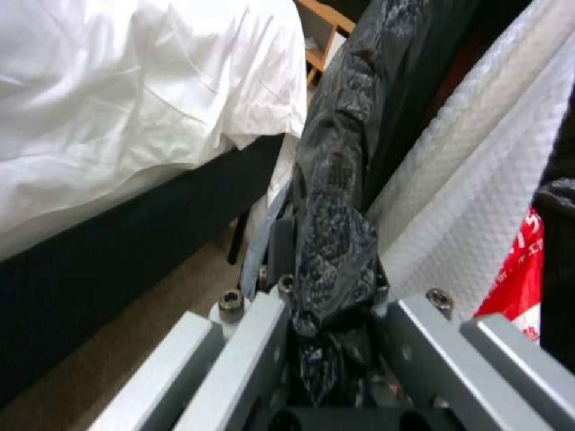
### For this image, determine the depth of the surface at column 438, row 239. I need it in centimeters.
13.2 centimeters.

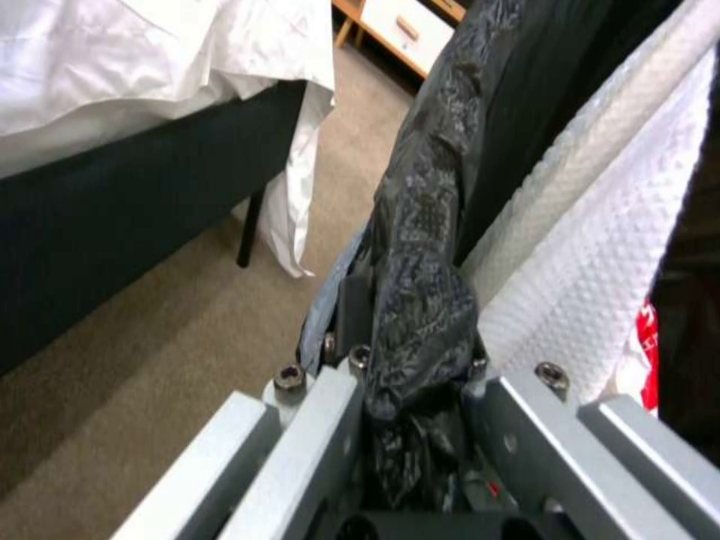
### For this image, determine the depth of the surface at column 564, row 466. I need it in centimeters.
6.9 centimeters.

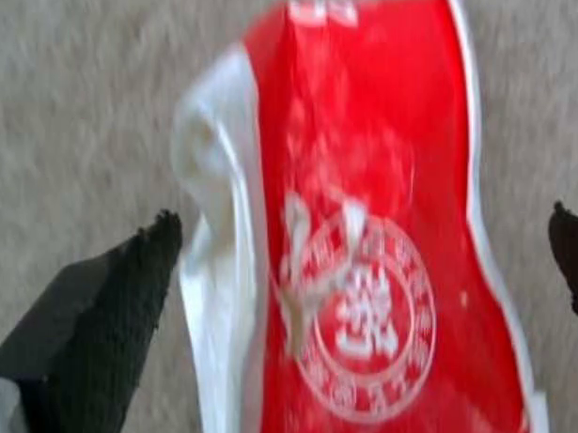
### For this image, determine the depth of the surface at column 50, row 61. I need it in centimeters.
17.8 centimeters.

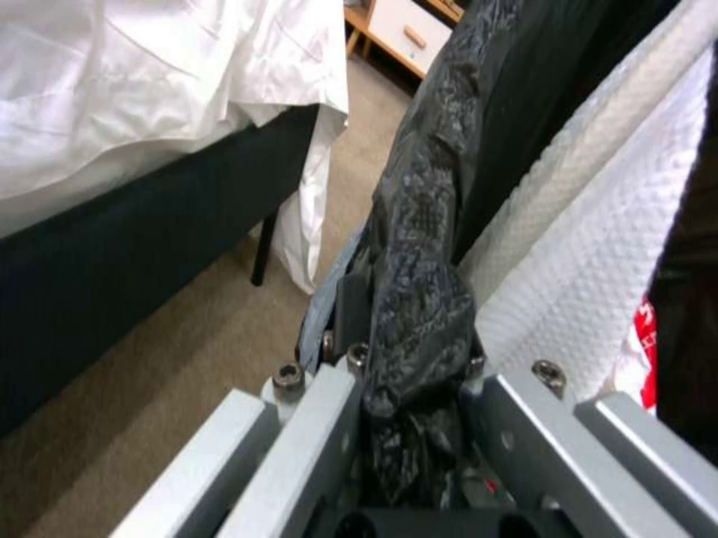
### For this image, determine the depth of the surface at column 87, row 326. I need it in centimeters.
36.6 centimeters.

